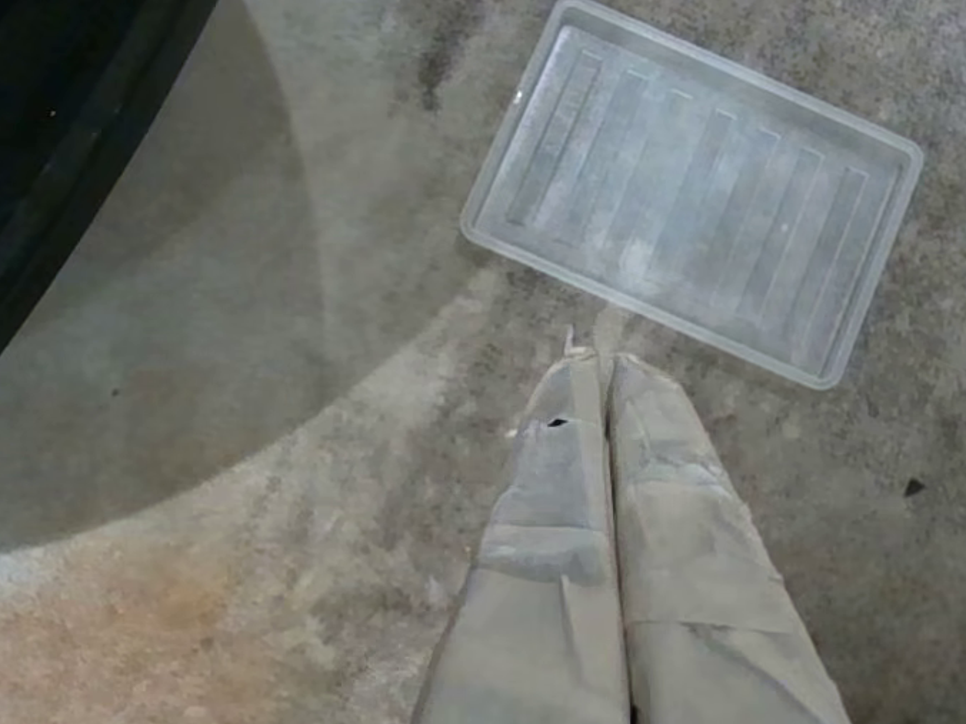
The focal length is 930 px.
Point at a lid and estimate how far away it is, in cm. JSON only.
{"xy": [692, 189], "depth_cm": 62.8}
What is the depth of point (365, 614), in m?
0.590
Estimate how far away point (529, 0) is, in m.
0.636
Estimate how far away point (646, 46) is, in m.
0.634
